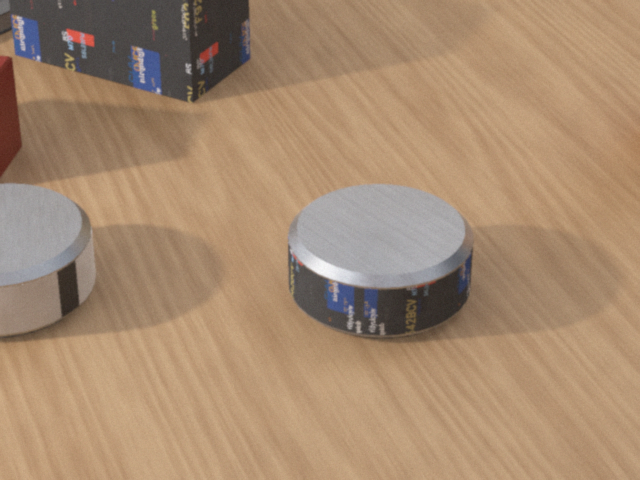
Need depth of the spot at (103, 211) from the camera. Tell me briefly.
82.0 centimetres or so.
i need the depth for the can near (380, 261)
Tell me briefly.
Close to 72.0 centimetres.
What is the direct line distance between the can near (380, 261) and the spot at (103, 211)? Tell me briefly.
Around 17.1 centimetres.
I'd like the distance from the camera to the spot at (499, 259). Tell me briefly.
Somewhere near 78.5 centimetres.
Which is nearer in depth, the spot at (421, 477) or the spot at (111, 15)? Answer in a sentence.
The spot at (421, 477) is closest.
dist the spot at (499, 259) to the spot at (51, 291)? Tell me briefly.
Roughly 21.5 centimetres in a straight line.
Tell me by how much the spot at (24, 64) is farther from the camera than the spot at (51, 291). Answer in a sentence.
My estimate is 23.3 centimetres.
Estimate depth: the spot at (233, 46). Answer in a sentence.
I'd say 94.0 centimetres.
